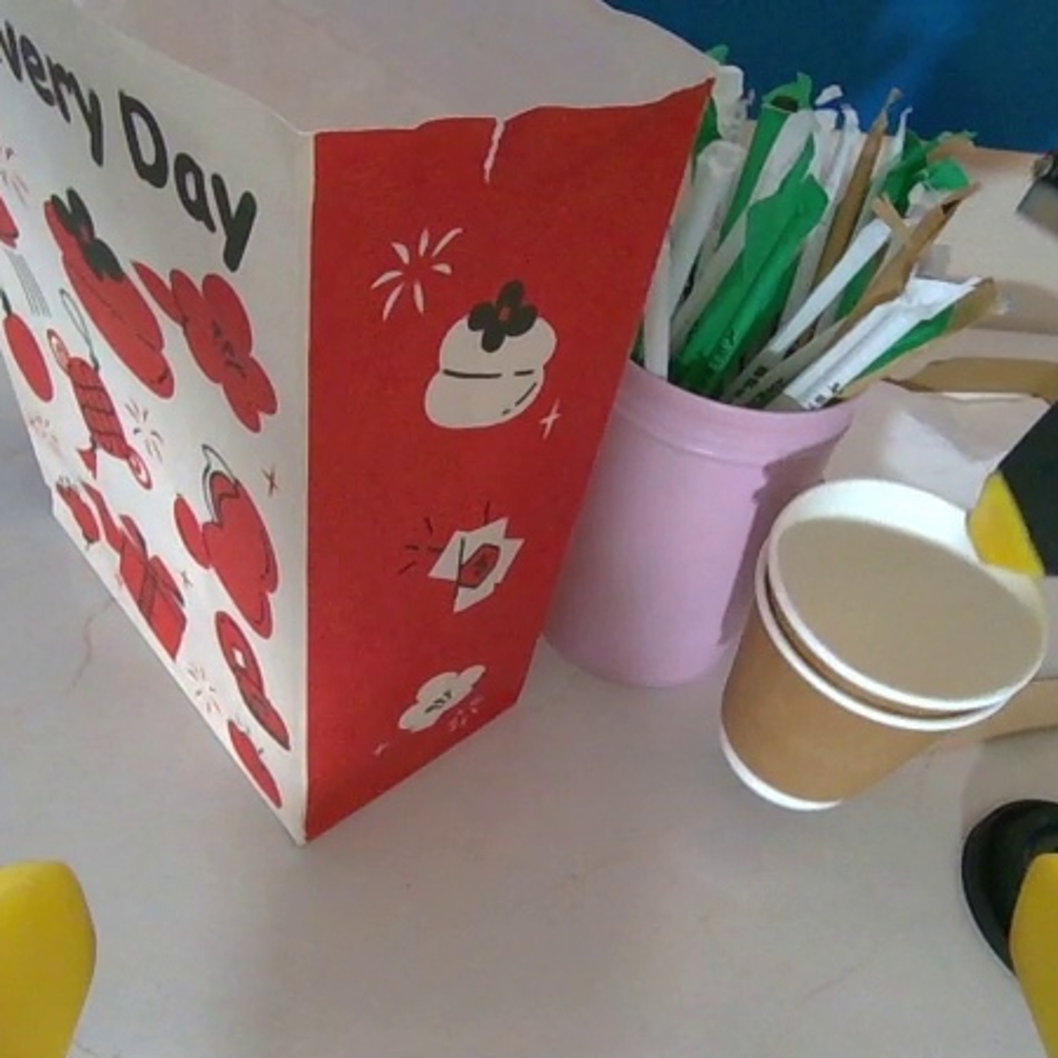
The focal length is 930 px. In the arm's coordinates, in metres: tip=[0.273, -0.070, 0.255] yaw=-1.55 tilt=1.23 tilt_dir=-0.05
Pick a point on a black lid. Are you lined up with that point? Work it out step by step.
Black lid: pixel (1028, 828)
Spot straight below the gripper: below the image
Gap right in the image ≈ 0.245 m
Gap up in the image ≈ 0.149 m
Image right, in the arm's axes = (cos(yaw), sin(yaw)) = (cos(-1.55), sin(-1.55)) = (0.021, -1.000)
Image up, in the arm's axes = (-sin(yaw), cos(yaw)) = (1.000, 0.021)
Move = gap right × image right + gap up × image up = 0.245 × (0.021, -1.000) + 0.149 × (1.000, 0.021) = (0.154, -0.242) m
Goal = tip + move = (0.273, -0.070) + (0.154, -0.242) = (0.427, -0.312) m
Length of the move = √(0.154² + (-0.242)²) = 0.287 m
Lined up (within 0.02 m)? 0.287 ≥ 0.02, so no
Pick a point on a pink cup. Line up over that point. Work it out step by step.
Pink cup: pixel (692, 480)
Spot straight below the gripper: below the image
Gap right in the image ≈ 0.074 m
Gap up in the image ≈ 0.211 m
Image right, in the arm's axes = (cos(yaw), sin(yaw)) = (cos(-1.55), sin(-1.55)) = (0.021, -1.000)
Image up, in the arm's axes = (-sin(yaw), cos(yaw)) = (1.000, 0.021)
Move = gap right × image right + gap up × image up = 0.074 × (0.021, -1.000) + 0.211 × (1.000, 0.021) = (0.213, -0.070) m
Goal = tip + move = (0.273, -0.070) + (0.213, -0.070) = (0.486, -0.140) m
Length of the move = √(0.213² + (-0.070)²) = 0.224 m
Lined up before the move (within 0.02 m)? 0.224 ≥ 0.02, so no
